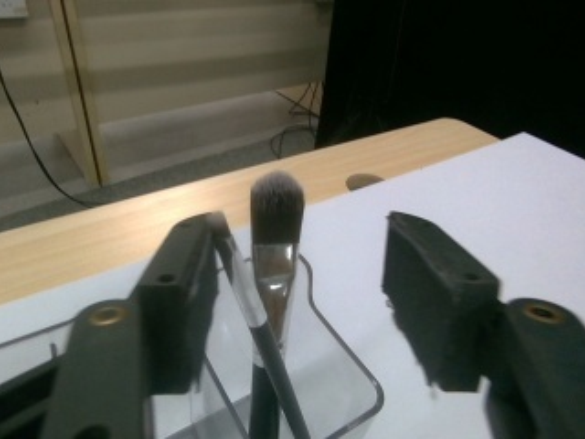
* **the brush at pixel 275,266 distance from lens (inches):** 4.8
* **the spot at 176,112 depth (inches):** 57.4
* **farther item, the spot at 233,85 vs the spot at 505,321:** spot at 233,85
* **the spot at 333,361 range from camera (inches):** 5.4
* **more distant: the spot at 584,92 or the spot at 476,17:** spot at 476,17
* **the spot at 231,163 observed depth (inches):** 67.5
